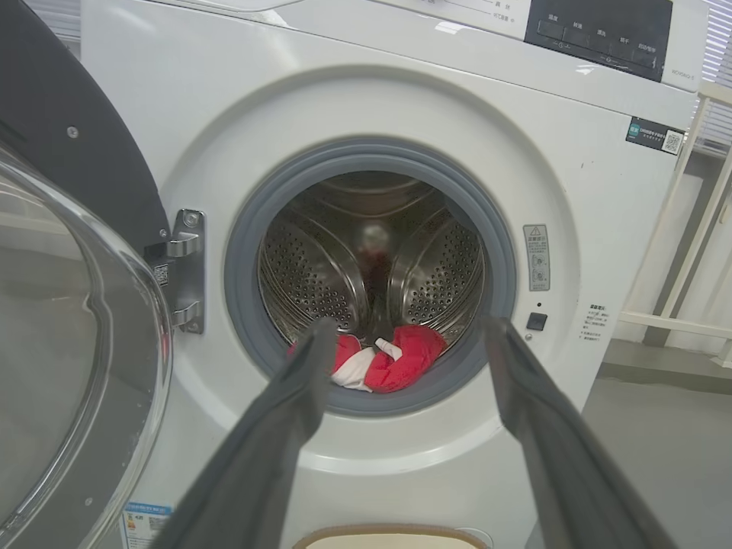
In this photo, of the surface at <406, 151> and the surface at <18, 141>, the more distant one is the surface at <406, 151>.
The estimated depth of the surface at <730, 164> from the camera is 117.8 cm.
From the viewpoint of this photo, the surface at <335, 37> is 34.9 cm away.
The z-distance from the camera to the surface at <23, 463> is 27.2 cm.
The depth gap between the surface at <547, 36> and the farther surface at <388, 424> is 14.3 cm.
